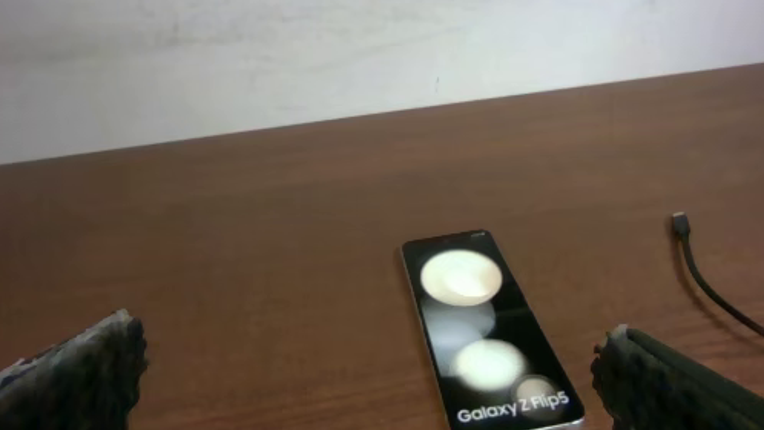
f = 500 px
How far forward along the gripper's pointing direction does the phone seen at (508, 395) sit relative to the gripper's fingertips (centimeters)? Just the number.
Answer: 11.7
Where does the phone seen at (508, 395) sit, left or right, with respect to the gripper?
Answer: right
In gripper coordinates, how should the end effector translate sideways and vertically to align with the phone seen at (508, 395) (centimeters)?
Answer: right 6.9, then down 15.1
